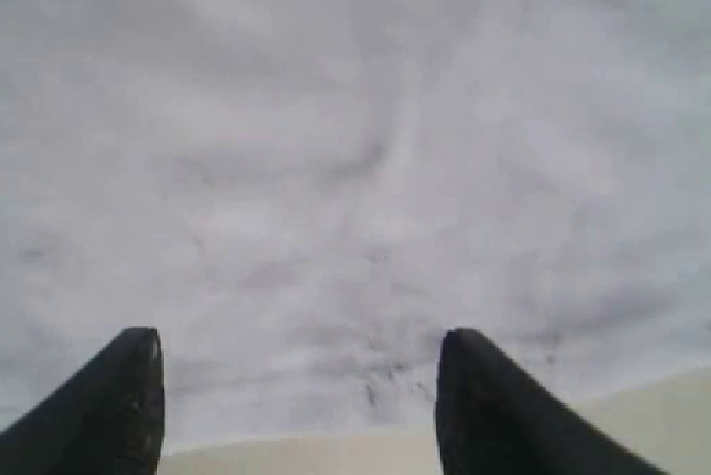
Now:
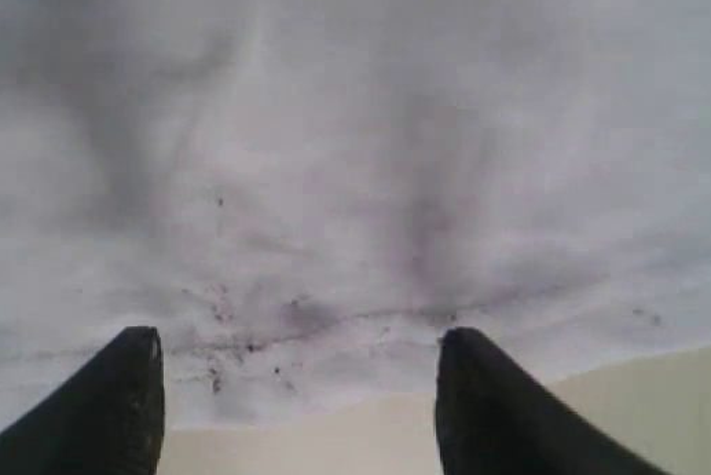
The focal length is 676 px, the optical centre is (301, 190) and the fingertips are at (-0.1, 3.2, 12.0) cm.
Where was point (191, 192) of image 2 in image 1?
[352, 254]
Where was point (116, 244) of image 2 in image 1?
[295, 294]
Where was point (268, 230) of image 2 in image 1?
[409, 279]
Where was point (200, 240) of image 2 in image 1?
[358, 289]
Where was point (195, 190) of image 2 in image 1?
[355, 253]
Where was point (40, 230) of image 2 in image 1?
[240, 287]
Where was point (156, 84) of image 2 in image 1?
[327, 179]
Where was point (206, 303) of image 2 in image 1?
[362, 336]
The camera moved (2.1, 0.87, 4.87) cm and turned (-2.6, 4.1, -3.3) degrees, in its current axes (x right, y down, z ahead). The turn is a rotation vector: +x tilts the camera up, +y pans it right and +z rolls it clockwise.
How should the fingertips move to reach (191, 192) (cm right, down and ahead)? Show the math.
Same point in image 1: (352, 254)
Lens distortion: small
With the camera's turn undone = (352, 254) rotated by (2.6, -4.1, 3.3) degrees = (301, 224)
Shift in x = 301 - 191 = 110 px
Pixels from centre = 301 - 301 = 0 px
Depth = (focal length * move right - pixels from centre * move ahead) / shift = (676 * 2.1 - 0 * 4.87) / 110 = (1419.6 - 0) / 110 = 1419.6 / 110 = 12.9 cm
Right of the camera = (x - centre x) * depth / focal length = (191 - 301) * 12.9 / 676 = -2.1 cm
Down from the camera = (y - centre y) * depth / focal length = (192 - 190) * 12.9 / 676 = 0.0 cm
From the fingertips = (right, down, depth) - fingertips = (-2.1, 0.0, 12.9) - (-0.1, 3.2, 12.0) = (-2.0, -3.2, 0.9) cm
Would the fingertips close on that exact spot? no
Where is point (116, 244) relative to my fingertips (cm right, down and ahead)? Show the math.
Same point in image 1: (295, 294)
Lens distortion: small
With the camera's turn undone = (295, 294) rotated by (2.6, -4.1, 3.3) degrees = (242, 261)
Shift in x = 242 - 116 = 126 px
Pixels from centre = 242 - 301 = -59 px
Depth = (focal length * move right - pixels from centre * move ahead) / shift = (676 * 2.1 - (-59) * 4.87) / 126 = (1419.6 - (-287.33)) / 126 = 1706.93 / 126 = 13.5 cm
Right of the camera = (x - centre x) * depth / focal length = (116 - 301) * 13.5 / 676 = -3.7 cm
Down from the camera = (y - centre y) * depth / focal length = (244 - 190) * 13.5 / 676 = 1.1 cm
From the fingertips = (right, down, depth) - fingertips = (-3.7, 1.1, 13.5) - (-0.1, 3.2, 12.0) = (-3.6, -2.1, 1.5) cm
Would the fingertips close on that exact spot? no
